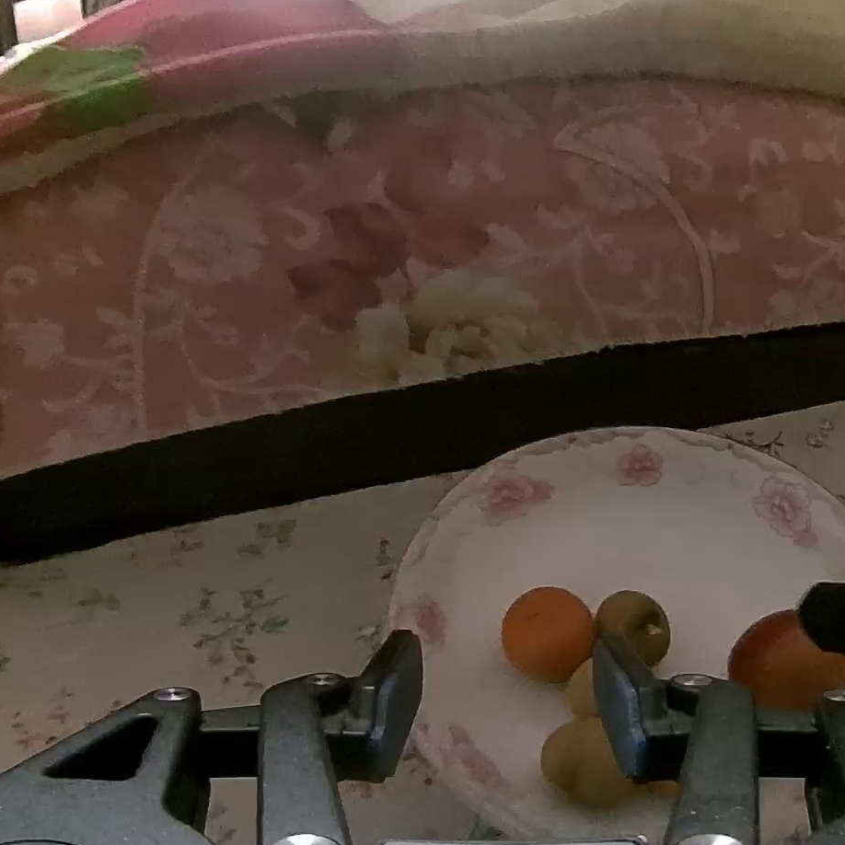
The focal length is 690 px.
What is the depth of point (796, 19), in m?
0.241
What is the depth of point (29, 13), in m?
0.807
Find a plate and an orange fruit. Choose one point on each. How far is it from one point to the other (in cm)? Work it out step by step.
Plate: at (700, 522), depth: about 27.6 cm
Orange fruit: at (547, 626), depth: about 22.1 cm
Gap in the image plane: about 7.3 cm
Depth gap = 27.6 - 22.1 = 5.5 cm
Total distance = sqrt(gap in the image plane^2 + depth gap^2) = sqrt(7.3^2 + 5.5^2) = 9.1 cm
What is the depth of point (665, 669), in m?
0.234
